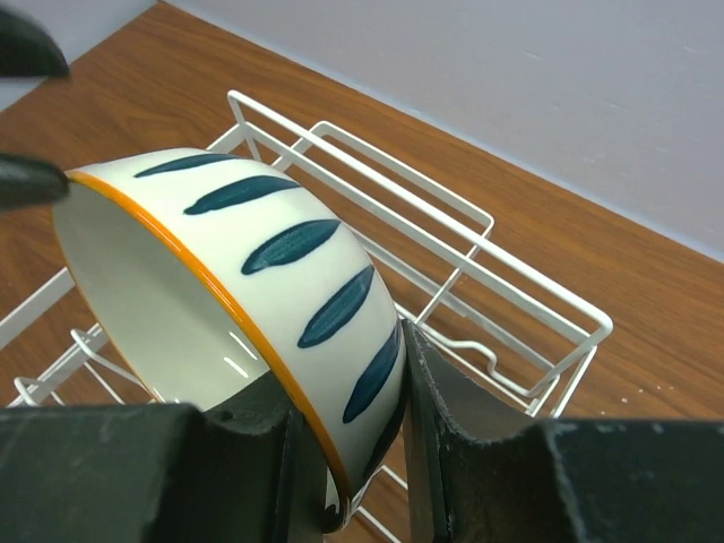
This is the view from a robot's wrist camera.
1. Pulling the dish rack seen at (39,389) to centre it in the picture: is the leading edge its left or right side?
right
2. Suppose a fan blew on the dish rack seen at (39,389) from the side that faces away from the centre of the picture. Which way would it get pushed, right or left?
right
